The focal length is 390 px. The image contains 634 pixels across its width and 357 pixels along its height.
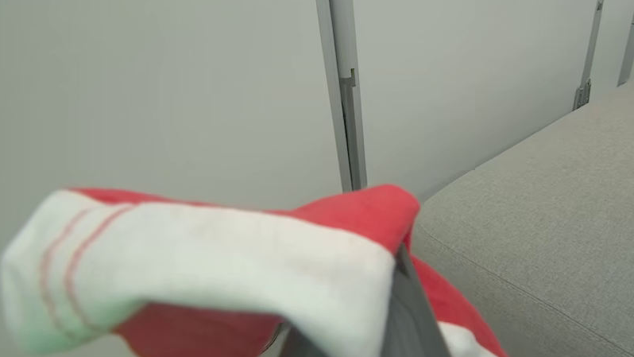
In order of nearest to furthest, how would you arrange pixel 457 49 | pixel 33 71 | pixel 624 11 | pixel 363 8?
1. pixel 33 71
2. pixel 363 8
3. pixel 457 49
4. pixel 624 11

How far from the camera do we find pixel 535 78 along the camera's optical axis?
1.121 metres

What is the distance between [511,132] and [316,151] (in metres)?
0.734

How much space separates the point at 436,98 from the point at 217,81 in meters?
0.512

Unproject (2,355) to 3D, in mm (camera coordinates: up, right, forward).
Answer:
(-223, -393, 517)

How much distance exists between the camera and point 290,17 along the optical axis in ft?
1.996

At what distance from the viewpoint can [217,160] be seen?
61.1 centimetres

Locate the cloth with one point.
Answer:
(199, 266)

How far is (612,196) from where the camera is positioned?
46.8 cm

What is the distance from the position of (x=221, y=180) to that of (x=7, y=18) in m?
0.307

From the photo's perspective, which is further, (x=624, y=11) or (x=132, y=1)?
(x=624, y=11)

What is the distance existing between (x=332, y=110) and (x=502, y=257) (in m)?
0.398

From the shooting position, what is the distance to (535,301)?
0.395 meters

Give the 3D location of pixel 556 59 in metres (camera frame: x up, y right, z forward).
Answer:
(0.387, 0.766, 1.159)

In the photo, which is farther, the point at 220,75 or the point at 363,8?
the point at 363,8

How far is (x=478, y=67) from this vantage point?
0.931 metres

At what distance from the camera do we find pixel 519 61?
1.029 meters

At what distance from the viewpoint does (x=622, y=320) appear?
0.336 m
